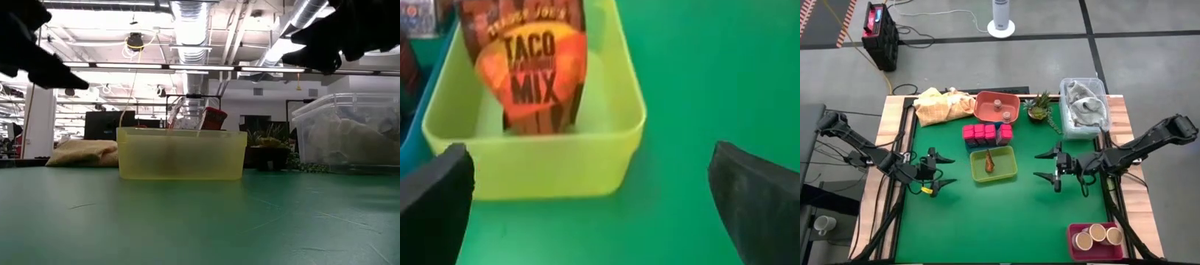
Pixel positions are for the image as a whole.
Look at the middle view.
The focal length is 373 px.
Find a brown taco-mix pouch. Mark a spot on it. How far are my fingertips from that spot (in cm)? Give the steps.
Where the fingertips would meet: pixel (591, 163), depth: about 11.0 cm
Brown taco-mix pouch: pixel (532, 50), depth: about 24.5 cm
Forward = object depth - fingertip depth = 24.5 - 11.0 = 13.5 cm
Right of the fingertips: about -2.6 cm
Down from the fingertips: about -5.1 cm
Distance = sqrt(forward^2 + right^2 + down^2) = sqrt(13.5^2 + (-2.6)^2 + (-5.1)^2) = 14.7 cm
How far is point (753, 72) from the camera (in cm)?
34.0
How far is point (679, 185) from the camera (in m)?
0.255
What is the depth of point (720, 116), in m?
0.300
